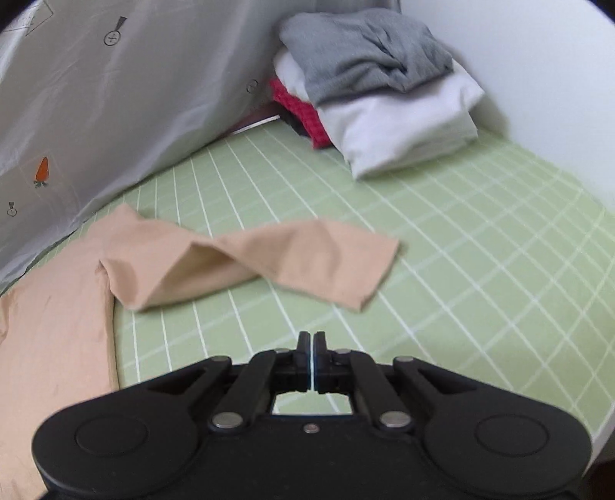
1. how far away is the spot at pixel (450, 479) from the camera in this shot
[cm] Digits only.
3.7
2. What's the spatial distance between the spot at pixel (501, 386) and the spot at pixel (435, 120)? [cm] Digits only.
29.6
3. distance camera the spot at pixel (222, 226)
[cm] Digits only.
33.1
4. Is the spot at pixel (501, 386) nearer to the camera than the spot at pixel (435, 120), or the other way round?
spot at pixel (501, 386)
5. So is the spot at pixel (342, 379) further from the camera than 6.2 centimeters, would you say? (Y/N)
Y
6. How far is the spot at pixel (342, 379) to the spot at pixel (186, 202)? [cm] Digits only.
37.8
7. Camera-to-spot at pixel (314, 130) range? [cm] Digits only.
39.2
